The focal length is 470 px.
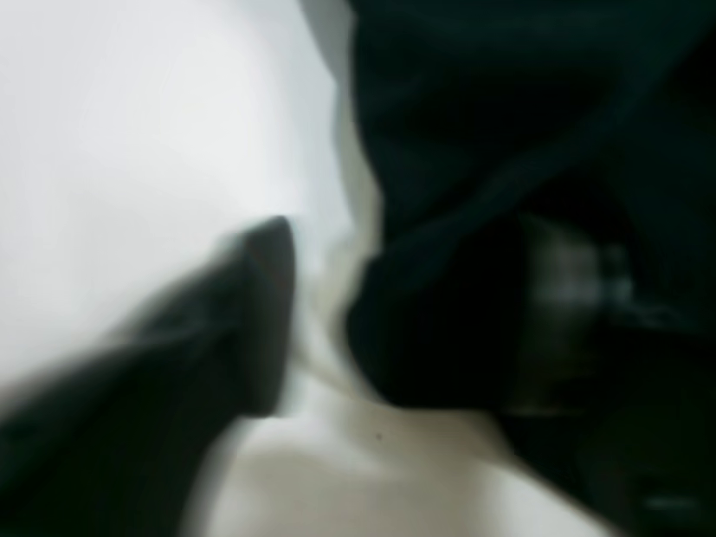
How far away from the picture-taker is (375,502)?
0.421ft

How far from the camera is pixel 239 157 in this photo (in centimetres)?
14.3

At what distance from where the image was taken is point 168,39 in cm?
15.8

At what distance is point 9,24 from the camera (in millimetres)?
184

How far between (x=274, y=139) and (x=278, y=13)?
1.60 inches

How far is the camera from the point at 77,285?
154mm

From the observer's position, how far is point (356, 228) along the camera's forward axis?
12.6 centimetres

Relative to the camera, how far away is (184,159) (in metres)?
0.149

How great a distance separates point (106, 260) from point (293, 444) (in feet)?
0.261

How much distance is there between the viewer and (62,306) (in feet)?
0.508

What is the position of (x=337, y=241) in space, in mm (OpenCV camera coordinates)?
(-5, -7, 128)

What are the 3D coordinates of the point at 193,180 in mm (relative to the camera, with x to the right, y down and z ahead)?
(-48, -26, 146)

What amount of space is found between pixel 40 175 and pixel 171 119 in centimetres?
5.1

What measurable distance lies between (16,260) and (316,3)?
125mm

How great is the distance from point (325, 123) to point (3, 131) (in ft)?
0.388

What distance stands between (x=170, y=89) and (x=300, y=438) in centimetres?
11.4

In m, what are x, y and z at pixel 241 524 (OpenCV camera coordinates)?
(-0.032, 0.071, 0.135)

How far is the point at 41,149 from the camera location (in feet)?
0.553
